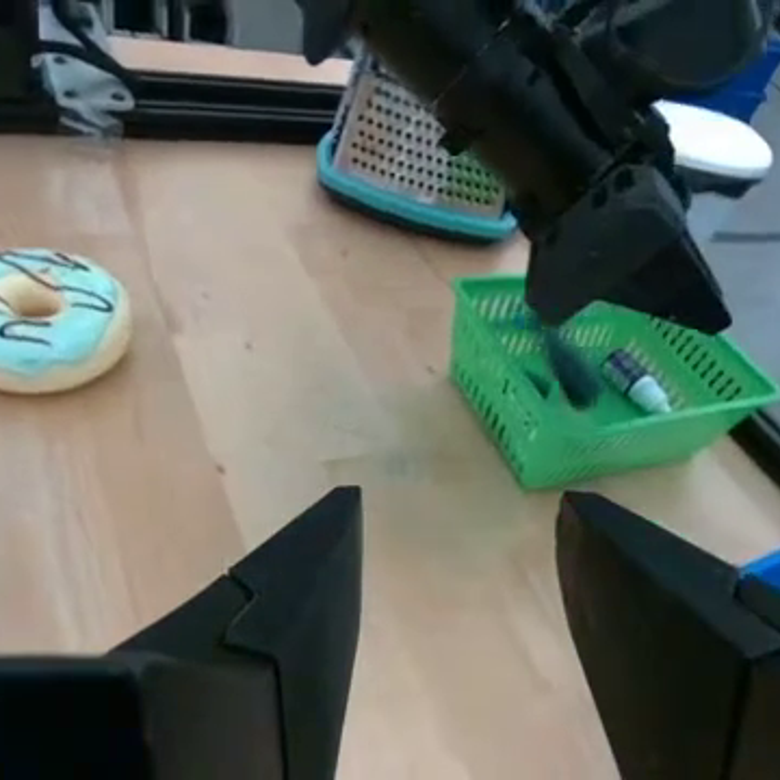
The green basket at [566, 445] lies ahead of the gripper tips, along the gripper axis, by 19.5 cm.
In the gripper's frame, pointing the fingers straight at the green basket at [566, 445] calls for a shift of 7.0 cm to the right and 7.9 cm down.
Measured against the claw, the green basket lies right.
